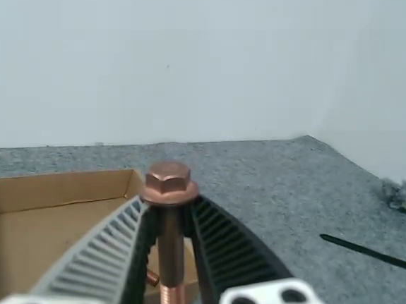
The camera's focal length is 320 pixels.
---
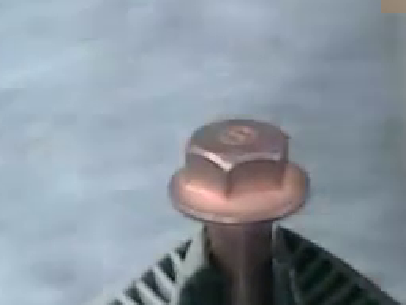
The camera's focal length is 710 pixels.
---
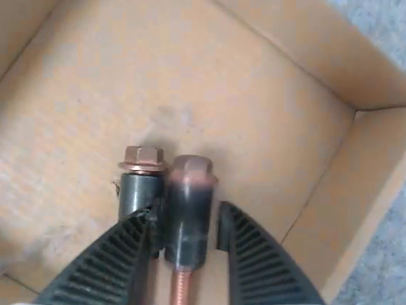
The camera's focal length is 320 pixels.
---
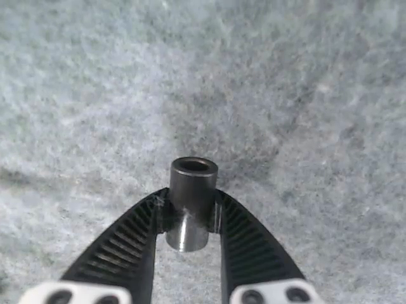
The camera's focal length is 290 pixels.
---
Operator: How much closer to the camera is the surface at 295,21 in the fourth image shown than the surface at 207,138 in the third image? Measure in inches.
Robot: 2.2 inches
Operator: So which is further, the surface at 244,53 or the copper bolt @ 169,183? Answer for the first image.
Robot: The surface at 244,53
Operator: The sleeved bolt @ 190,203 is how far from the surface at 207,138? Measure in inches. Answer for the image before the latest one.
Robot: 1.9 inches
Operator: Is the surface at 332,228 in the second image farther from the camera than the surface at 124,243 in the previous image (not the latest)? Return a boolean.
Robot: True
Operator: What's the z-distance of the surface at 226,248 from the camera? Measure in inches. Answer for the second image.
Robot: 4.4 inches
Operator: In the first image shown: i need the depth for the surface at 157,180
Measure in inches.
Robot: 4.8 inches
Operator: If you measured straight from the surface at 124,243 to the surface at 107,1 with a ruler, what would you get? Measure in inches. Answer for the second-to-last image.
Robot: 4.6 inches
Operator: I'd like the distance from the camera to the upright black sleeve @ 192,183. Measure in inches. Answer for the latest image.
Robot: 4.2 inches
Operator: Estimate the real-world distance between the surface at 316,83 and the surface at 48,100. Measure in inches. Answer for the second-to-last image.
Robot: 5.3 inches
